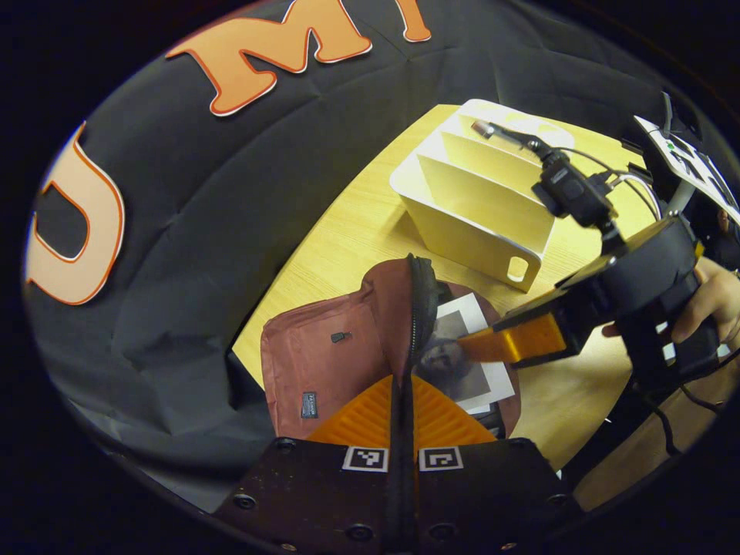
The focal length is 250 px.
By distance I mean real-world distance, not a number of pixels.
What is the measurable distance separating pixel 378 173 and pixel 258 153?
335mm

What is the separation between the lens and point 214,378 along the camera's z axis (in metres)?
0.427

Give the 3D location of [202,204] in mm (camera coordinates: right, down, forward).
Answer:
(-270, -131, 311)

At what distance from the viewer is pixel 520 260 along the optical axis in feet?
1.081

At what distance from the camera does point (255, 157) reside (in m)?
0.344

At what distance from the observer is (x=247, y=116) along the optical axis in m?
0.274

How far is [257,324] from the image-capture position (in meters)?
0.529

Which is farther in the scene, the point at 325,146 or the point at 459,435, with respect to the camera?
the point at 325,146

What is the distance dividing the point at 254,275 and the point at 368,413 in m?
0.474

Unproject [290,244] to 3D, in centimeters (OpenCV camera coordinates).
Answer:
(-18.8, -8.7, 55.4)

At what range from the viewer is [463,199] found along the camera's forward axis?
368 mm

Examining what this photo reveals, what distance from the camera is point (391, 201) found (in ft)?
1.762

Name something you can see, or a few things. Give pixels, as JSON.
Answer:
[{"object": "maroon fabric schoolbag", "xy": [322, 362]}]

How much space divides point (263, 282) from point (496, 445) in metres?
0.560

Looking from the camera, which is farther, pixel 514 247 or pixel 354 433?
pixel 514 247

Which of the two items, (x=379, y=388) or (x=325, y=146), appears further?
(x=325, y=146)

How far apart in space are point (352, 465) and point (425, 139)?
1.436ft

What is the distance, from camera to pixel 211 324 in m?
0.444
